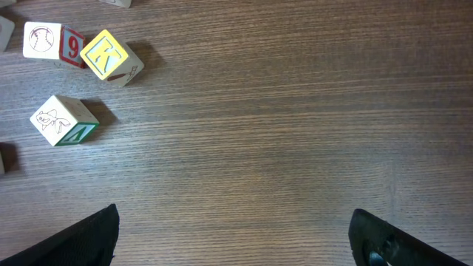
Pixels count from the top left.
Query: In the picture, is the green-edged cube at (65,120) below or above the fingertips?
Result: In the picture, the green-edged cube at (65,120) is above the fingertips.
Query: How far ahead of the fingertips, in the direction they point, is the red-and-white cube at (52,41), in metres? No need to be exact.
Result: About 0.13 metres, forward only.
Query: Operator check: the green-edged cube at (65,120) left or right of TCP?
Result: Pretty sure it's left.
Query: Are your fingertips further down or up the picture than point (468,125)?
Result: The fingertips are further down in the picture.
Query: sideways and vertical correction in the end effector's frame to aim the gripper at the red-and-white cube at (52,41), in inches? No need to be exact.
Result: It's 6 inches to the left and 2 inches up.
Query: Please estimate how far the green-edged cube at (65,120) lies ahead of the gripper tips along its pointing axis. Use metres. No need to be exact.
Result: Around 0.10 metres to go.
